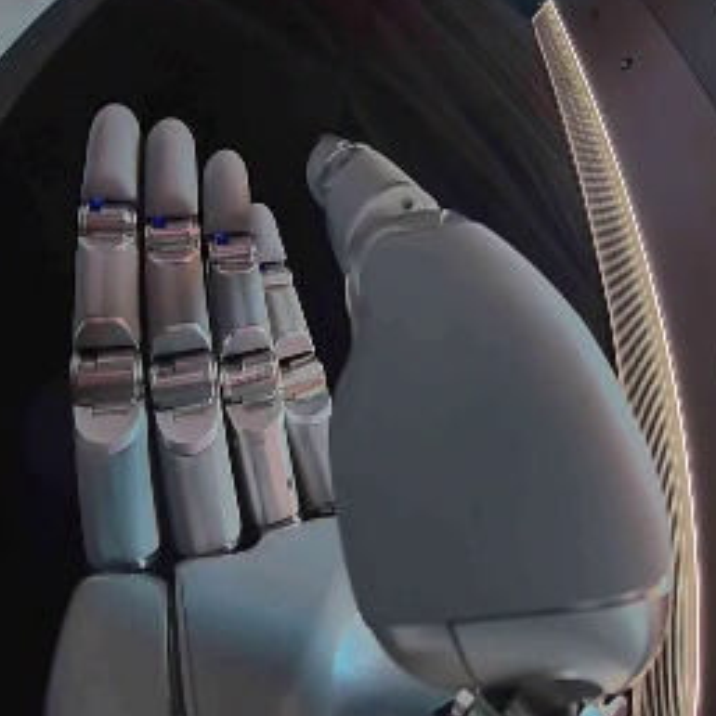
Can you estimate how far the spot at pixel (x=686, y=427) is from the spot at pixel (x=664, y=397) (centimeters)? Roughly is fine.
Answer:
about 12 cm
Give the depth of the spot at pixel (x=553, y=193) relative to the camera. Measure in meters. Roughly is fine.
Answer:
about 1.27 m
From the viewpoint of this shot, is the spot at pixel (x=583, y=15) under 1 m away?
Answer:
no
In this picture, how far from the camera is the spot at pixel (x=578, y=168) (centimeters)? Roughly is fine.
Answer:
about 161 cm
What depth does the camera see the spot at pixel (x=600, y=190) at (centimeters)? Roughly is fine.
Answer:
about 146 cm
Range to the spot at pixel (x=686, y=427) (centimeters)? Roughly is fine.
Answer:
about 96 cm
